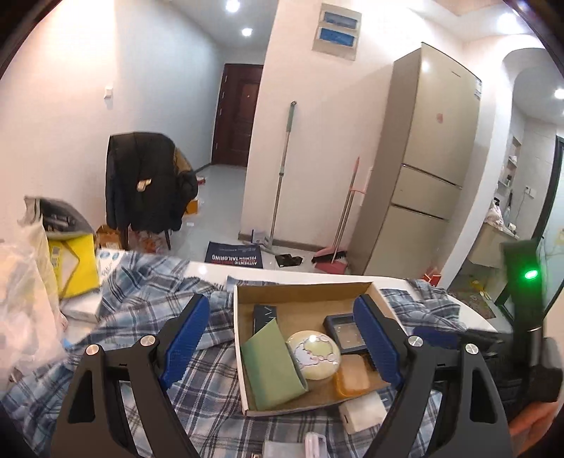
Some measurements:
I need to know: is the dark flat case at (264, 314) nearer the camera than the green pouch at (271, 366) is? True or false?
false
I need to know: is the cardboard box at (303, 287) nearer the camera than the dark jacket at (148, 187) is? True or false?
true
I need to know: is the surface at (341, 152) nearer the camera than the orange plastic box at (353, 379) is? True or false?
false
I need to know: is the fridge at (420, 169) nearer the camera than the surface at (304, 254) is? True or false?
true
I need to know: is the white block at (363, 410) nearer the camera than the surface at (275, 229) is? True or false?
true
I need to know: is the surface at (430, 209) nearer the camera than the round pale-yellow tin at (314, 354) is? True or false?
false
How far into the scene is the surface at (346, 350), counting from the camera? Reply in plain English.
About 10.1 in.
Estimate the distance between the camera and the surface at (127, 275). Reply in plain English.
11.0 in or so.
